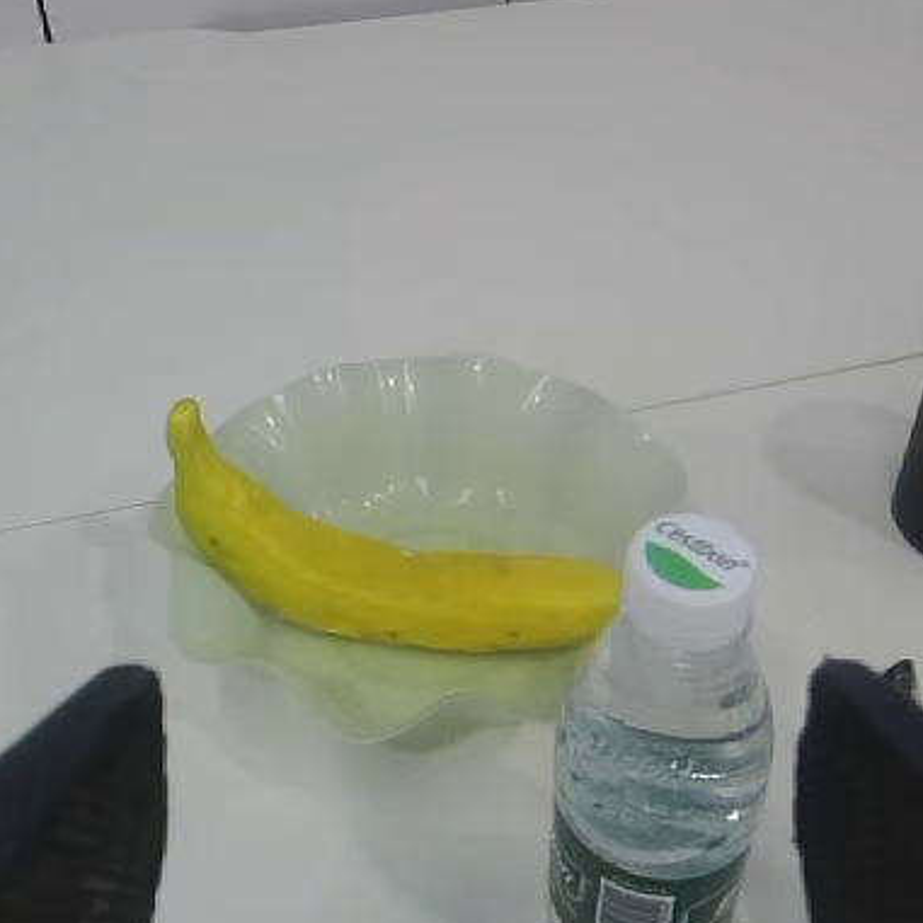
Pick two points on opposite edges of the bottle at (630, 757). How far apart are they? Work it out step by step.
Actual size: about 5.7 cm
Edge pixels: (555, 748), (767, 775)
Size in pixels = sqrt((767 - 555)^2 + (775 - 748)^2) = 214 px
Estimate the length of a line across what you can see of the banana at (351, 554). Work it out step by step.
Actual size: about 16.8 cm
Edge pixels: (175, 484), (571, 643)
Size in pixels = sqrt((571 - 175)^2 + (643 - 484)^2) = 427 px
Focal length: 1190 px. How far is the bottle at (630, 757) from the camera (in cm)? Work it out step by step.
Distance from the camera = focal length * actual size / size in pixels = 1190 * 5.7 / 214 = 31.7 cm
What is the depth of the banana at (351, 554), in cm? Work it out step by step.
Distance from the camera = focal length * actual size / size in pixels = 1190 * 16.8 / 427 = 46.8 cm
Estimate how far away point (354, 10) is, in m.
1.045
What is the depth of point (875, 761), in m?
0.099
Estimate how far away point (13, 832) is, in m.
0.086
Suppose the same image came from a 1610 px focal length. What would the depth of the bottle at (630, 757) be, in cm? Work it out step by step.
Distance from the camera = focal length * actual size / size in pixels = 1610 * 5.7 / 214 = 42.9 cm
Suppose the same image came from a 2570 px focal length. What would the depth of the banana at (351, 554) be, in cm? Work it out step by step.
Distance from the camera = focal length * actual size / size in pixels = 2570 * 16.8 / 427 = 101.1 cm
